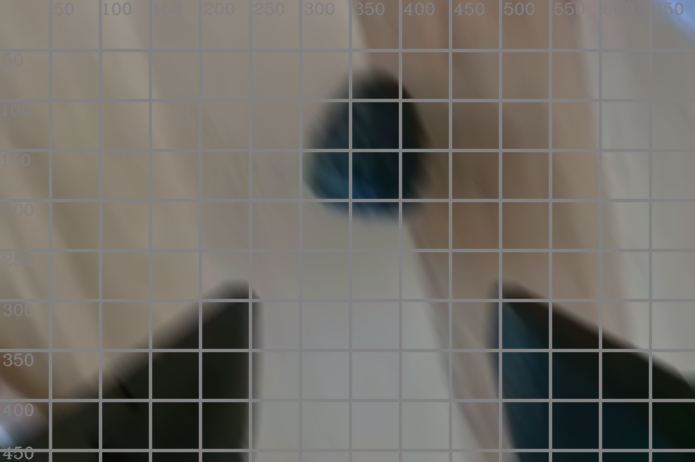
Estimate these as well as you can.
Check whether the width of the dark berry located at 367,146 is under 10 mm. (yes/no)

no

